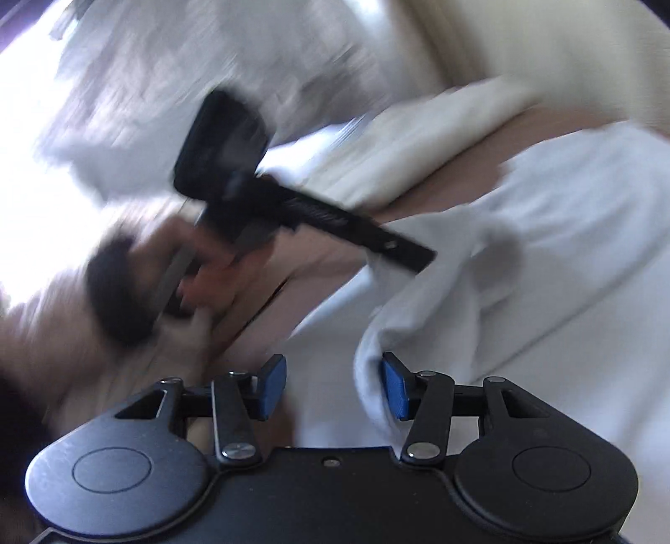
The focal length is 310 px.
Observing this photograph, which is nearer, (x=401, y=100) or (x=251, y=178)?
(x=251, y=178)

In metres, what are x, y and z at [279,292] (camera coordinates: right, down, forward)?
(-0.061, 0.001, 0.378)

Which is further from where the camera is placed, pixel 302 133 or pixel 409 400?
pixel 302 133

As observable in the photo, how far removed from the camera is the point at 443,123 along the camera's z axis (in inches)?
16.93

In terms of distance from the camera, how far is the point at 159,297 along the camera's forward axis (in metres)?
0.21

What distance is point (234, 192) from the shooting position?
0.18m

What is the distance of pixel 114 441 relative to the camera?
5.1 centimetres

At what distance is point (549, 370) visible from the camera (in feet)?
0.49

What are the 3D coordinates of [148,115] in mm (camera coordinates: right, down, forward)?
(-620, -600, 810)

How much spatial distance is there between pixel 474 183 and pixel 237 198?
0.30 m

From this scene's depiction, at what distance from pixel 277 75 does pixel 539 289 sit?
3.482ft

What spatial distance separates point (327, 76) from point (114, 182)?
0.85 metres

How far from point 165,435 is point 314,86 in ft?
3.87

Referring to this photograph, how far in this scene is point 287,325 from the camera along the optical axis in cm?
31.9

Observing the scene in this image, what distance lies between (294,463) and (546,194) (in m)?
0.32

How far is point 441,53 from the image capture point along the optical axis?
90.6cm

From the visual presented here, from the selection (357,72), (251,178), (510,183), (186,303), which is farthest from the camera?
(357,72)

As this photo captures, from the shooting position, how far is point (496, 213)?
0.861 feet

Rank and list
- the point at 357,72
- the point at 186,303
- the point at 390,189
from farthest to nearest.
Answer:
the point at 357,72 → the point at 390,189 → the point at 186,303

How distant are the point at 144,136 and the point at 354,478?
114.9cm

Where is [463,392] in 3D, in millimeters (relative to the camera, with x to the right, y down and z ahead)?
(42, 32, 89)

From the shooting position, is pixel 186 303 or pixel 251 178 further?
pixel 186 303

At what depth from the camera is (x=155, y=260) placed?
0.705ft
